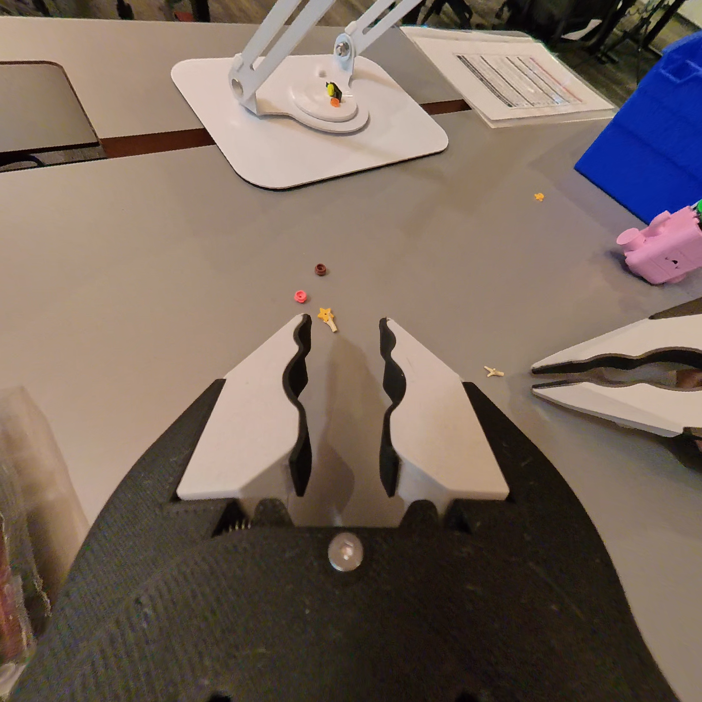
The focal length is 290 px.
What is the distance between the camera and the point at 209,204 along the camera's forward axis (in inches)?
8.04

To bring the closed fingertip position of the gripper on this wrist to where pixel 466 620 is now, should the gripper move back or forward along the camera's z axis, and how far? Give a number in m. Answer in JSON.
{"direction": "back", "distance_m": 0.110}

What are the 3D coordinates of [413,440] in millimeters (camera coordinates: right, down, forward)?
(16, 23, 75)

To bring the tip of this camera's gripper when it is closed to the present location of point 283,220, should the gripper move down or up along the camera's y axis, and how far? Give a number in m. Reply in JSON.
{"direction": "up", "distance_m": 0.080}

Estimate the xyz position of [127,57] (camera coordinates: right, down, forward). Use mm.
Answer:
(-189, -248, 248)

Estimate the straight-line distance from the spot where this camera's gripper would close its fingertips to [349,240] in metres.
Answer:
0.097

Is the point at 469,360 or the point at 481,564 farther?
the point at 469,360

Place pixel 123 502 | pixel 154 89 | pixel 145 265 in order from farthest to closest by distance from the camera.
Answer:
pixel 154 89
pixel 145 265
pixel 123 502

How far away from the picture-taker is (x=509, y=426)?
79 millimetres

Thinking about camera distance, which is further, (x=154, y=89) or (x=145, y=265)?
(x=154, y=89)

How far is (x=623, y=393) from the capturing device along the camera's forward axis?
0.516 feet

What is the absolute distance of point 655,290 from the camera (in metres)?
0.281

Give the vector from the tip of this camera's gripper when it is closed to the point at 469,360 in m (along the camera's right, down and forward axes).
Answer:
(0.080, 0.021, 0.047)

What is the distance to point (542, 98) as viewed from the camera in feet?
1.343

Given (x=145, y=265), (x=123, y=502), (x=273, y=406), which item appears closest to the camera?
(x=123, y=502)

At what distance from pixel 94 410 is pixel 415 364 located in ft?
0.491

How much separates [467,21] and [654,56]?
111.15 inches

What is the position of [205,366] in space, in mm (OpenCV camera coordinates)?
(-78, 9, 159)

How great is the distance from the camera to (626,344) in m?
0.166

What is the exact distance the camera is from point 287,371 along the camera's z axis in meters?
0.097

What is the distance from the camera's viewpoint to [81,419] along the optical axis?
136 mm

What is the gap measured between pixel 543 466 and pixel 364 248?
187mm

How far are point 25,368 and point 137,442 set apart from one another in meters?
0.064

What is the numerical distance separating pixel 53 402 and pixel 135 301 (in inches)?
2.42

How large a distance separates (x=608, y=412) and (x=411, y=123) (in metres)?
0.310

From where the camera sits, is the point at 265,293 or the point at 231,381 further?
the point at 265,293

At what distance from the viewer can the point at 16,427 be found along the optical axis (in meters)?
0.129
